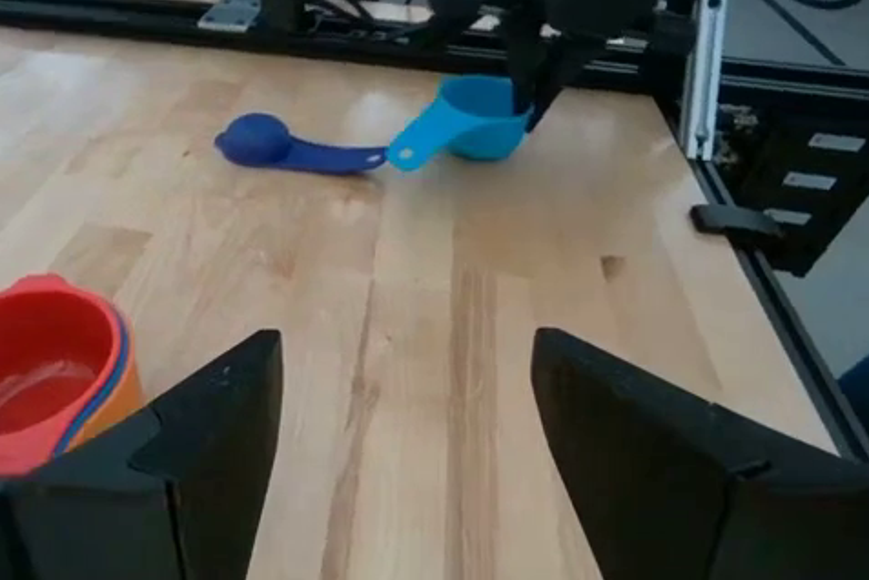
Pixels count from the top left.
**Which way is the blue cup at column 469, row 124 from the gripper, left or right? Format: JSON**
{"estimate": "right"}

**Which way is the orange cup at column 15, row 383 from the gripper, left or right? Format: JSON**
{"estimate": "left"}

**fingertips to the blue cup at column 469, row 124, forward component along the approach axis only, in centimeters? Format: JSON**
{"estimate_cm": 32.1}

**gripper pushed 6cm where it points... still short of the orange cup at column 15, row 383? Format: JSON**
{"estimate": true}

